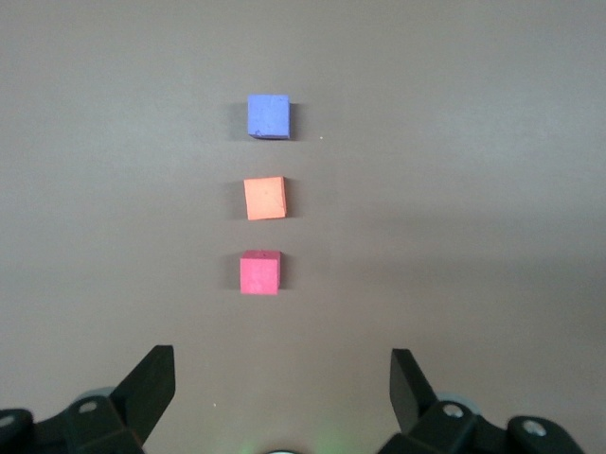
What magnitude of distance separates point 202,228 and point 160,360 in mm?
520

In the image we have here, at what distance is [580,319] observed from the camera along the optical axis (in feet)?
2.196

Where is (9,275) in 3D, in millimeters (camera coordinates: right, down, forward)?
(-529, 80, 650)

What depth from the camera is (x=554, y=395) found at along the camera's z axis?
0.695 meters

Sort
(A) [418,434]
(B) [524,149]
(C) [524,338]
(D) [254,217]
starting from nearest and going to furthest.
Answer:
(A) [418,434]
(D) [254,217]
(B) [524,149]
(C) [524,338]

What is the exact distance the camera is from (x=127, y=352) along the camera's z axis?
0.678 metres

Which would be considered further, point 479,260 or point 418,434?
point 479,260

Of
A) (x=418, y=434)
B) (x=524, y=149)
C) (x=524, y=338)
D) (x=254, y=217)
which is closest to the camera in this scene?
(x=418, y=434)

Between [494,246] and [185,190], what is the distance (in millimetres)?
550

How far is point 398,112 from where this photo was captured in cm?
60.7

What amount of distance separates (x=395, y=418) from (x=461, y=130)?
54.4 cm

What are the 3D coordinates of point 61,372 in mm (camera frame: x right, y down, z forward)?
(-460, 266, 683)

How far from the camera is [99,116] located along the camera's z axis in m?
0.606

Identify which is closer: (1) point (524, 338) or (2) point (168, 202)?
(2) point (168, 202)

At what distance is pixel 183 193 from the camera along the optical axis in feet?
2.062

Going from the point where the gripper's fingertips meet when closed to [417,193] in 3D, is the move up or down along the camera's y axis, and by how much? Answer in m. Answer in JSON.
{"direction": "up", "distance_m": 0.127}

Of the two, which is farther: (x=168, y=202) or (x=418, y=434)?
(x=168, y=202)

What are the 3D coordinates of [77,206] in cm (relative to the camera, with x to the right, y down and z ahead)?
(-39.6, -4.2, 63.0)

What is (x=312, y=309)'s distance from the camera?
2.181 feet

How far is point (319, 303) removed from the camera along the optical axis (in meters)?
0.663

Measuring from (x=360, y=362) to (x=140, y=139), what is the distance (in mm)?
555

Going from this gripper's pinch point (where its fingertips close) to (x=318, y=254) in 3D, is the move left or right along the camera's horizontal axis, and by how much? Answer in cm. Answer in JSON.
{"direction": "right", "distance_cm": 3.3}

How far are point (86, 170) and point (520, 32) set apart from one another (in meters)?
0.752

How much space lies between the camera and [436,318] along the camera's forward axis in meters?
0.668

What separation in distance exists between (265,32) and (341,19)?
0.123 meters

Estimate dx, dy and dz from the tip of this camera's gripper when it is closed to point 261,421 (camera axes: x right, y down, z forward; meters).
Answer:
(-0.075, 0.305, 0.539)

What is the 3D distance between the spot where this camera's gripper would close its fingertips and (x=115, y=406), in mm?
72
